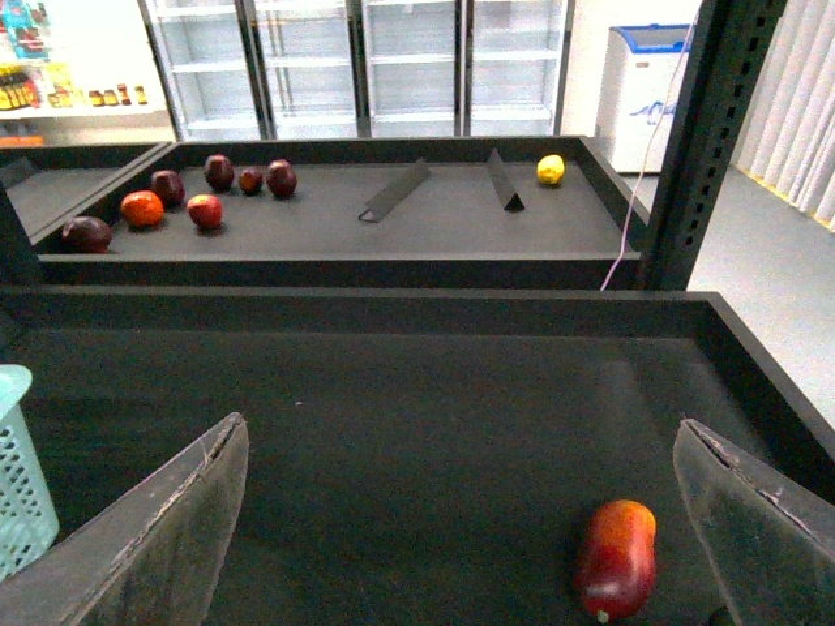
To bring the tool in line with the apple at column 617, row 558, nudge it right.
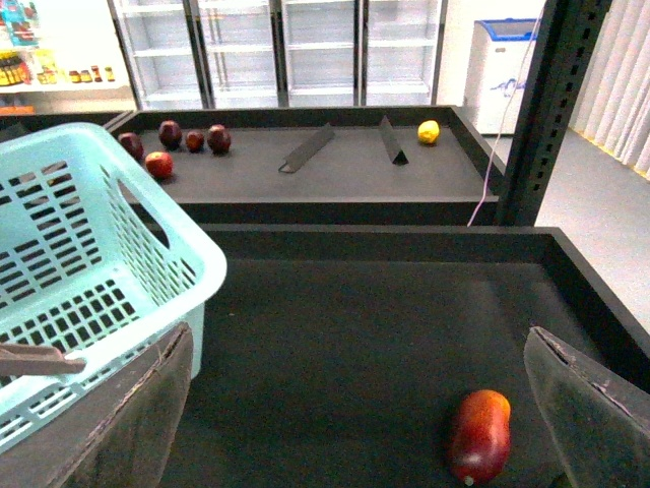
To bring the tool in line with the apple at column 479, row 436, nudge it right.
